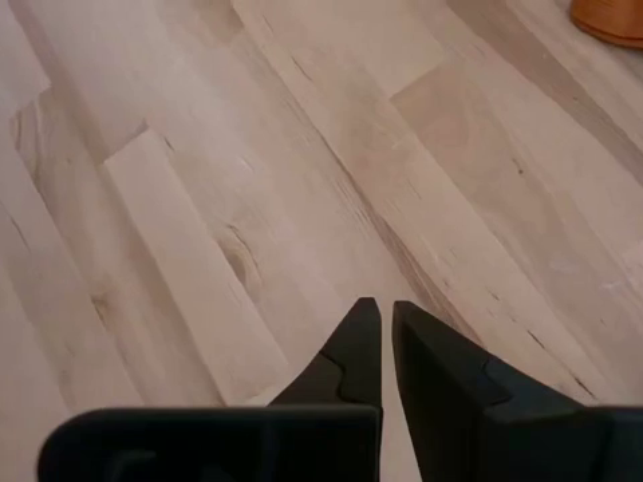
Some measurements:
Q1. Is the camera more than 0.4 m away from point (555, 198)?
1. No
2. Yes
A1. 1.

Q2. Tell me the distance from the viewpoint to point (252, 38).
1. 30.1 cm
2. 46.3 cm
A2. 1.

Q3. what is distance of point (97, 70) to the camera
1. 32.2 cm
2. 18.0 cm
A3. 1.

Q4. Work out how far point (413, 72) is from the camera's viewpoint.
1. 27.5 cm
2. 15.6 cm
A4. 1.

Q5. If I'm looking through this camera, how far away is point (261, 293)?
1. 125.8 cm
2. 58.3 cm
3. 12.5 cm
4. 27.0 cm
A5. 4.

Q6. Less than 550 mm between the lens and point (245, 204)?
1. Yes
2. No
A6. 1.

